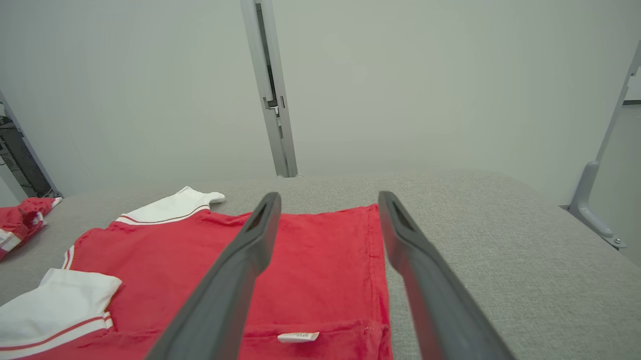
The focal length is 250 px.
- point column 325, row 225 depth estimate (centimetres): 34.1
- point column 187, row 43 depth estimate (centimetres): 70.1
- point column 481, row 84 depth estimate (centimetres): 67.5
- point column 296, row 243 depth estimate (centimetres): 31.9
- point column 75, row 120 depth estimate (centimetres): 84.4
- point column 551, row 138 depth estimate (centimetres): 71.9
